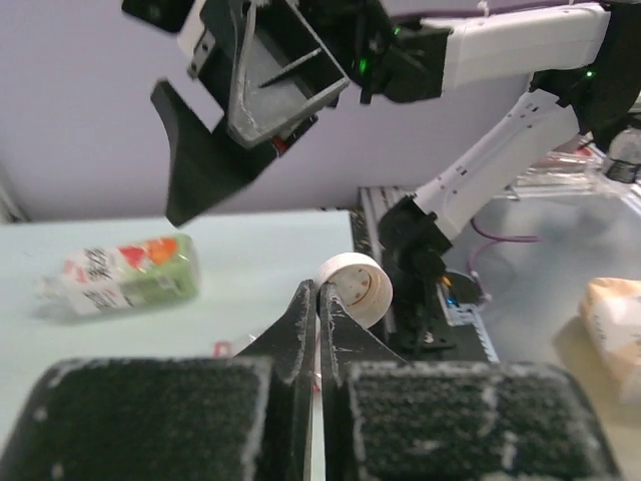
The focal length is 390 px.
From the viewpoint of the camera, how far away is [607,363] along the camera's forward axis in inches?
17.35

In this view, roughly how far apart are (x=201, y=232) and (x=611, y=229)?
73.5cm

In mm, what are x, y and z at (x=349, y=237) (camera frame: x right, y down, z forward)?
(45, -10, 699)

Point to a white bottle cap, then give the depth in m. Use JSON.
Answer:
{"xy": [357, 286], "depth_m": 0.153}

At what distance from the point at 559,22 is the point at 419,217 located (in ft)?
0.76

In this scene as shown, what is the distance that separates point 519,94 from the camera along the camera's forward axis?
720mm

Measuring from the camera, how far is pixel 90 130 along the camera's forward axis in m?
0.73

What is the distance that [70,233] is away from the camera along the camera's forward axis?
2.410ft

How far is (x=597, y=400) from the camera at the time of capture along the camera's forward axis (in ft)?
1.45

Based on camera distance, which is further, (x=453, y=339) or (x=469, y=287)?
(x=469, y=287)

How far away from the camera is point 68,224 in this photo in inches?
29.89

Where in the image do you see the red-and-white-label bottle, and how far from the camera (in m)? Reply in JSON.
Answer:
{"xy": [125, 273], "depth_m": 0.537}

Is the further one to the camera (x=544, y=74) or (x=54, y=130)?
(x=54, y=130)

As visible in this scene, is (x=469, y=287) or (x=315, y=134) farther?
(x=315, y=134)

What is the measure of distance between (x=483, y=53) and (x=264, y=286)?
0.42m

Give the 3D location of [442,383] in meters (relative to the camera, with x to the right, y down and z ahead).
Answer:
(0.010, 0.012, 0.033)

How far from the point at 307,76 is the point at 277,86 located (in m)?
0.02

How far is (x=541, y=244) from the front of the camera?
0.66 metres

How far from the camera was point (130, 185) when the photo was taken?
80.1 cm
